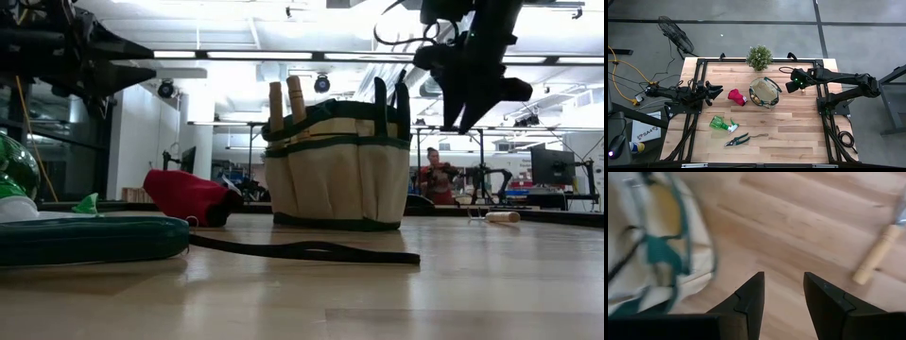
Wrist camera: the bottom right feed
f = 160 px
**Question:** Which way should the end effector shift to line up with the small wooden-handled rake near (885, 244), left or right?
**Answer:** Right.

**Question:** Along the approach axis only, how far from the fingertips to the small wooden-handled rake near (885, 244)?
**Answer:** 12.3cm.

